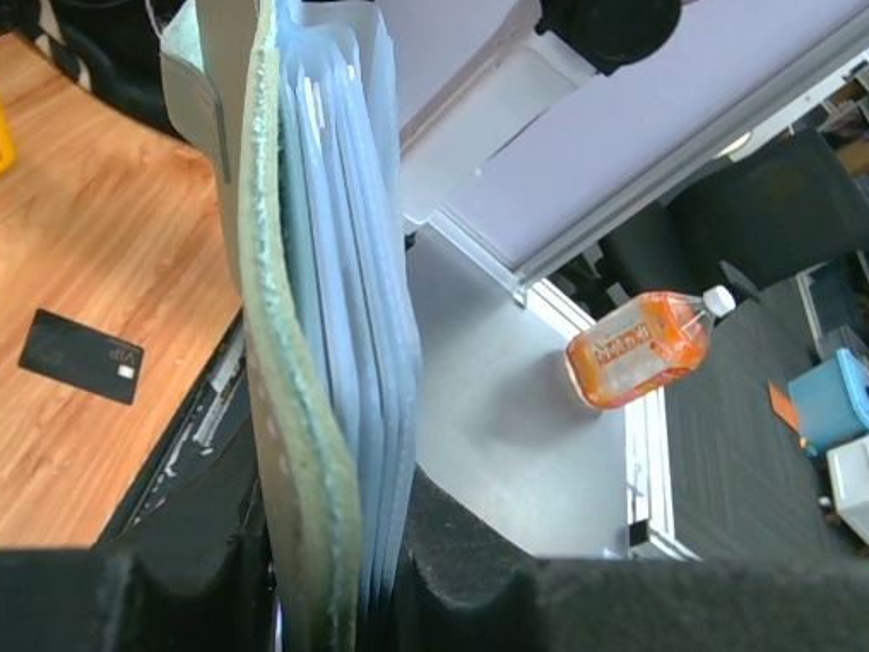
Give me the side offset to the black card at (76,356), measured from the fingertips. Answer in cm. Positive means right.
-19.1
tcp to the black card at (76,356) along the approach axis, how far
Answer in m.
0.246
